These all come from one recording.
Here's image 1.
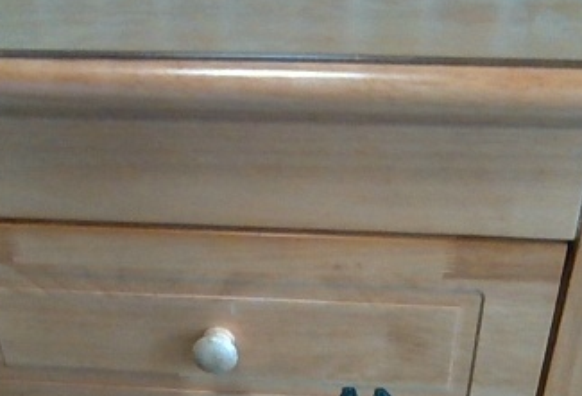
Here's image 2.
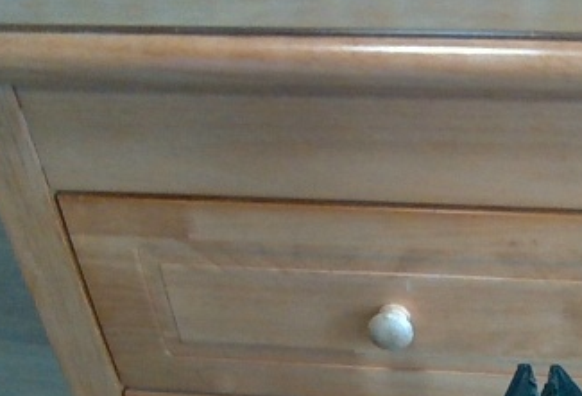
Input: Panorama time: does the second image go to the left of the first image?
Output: Yes.
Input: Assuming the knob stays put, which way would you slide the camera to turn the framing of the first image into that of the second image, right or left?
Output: Left.
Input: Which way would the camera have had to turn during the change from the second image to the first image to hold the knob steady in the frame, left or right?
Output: Left.
